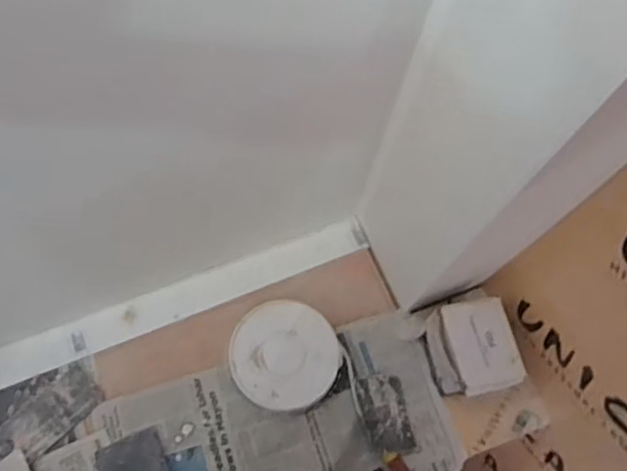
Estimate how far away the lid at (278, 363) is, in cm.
96.4
